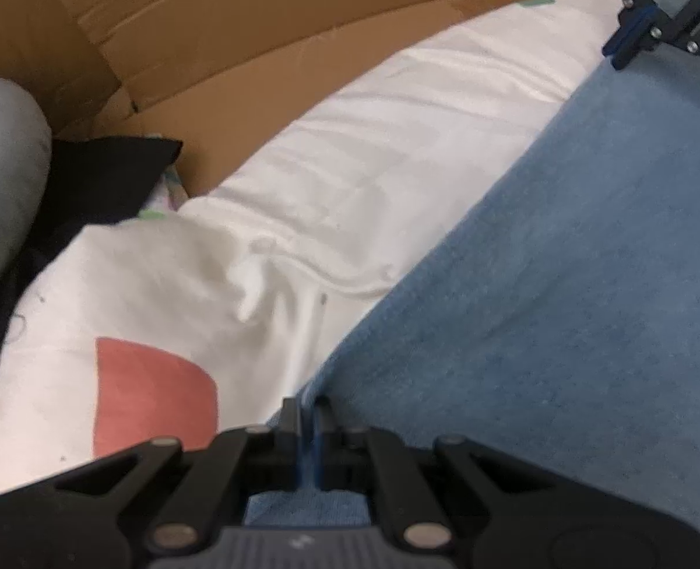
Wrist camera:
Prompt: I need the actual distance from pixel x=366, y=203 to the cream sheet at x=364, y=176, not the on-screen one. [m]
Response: 0.016 m.

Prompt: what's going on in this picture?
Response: a black gripper is holding the edge of a blue cloth over a rumpled white fabric with a reddish shape on it, while another gripper holds the cloth at the top right and brown cardboard sits behind.

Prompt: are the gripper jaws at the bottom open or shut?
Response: they're shut, pinching the edge of the blue fabric.

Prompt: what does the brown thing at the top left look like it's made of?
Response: corrugated cardboard

